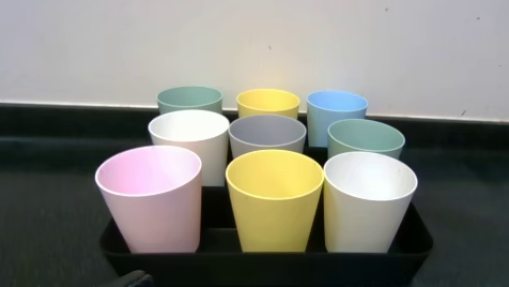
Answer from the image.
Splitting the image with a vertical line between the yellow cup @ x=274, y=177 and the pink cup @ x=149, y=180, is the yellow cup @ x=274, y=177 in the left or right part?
right
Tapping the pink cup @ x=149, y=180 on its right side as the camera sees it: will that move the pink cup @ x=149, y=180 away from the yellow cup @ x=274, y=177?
yes
